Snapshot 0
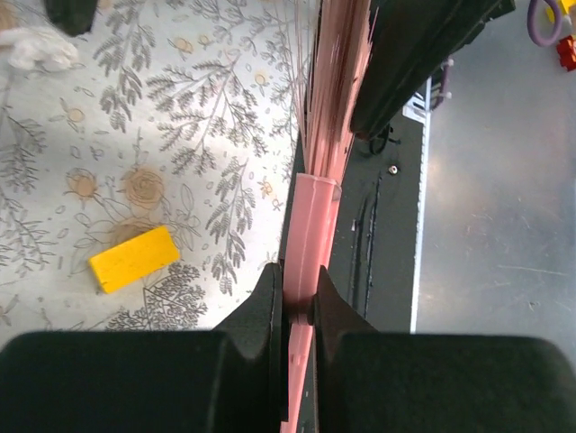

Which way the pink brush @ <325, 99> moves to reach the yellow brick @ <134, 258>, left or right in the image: left.
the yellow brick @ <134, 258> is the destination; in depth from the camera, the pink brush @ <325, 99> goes farther
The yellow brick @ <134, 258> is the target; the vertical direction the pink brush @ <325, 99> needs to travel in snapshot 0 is down.
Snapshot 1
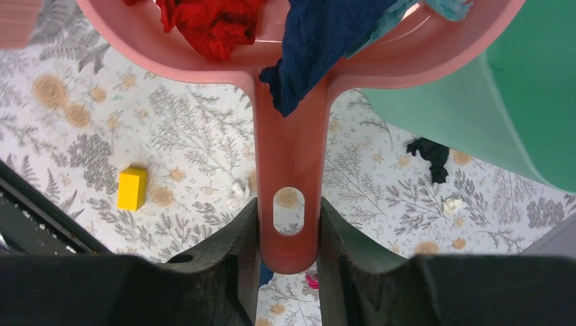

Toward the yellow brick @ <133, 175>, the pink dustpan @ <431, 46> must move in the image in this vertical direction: down.
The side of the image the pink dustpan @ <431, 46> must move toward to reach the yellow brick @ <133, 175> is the left.
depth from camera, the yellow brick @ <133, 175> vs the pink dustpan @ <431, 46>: farther
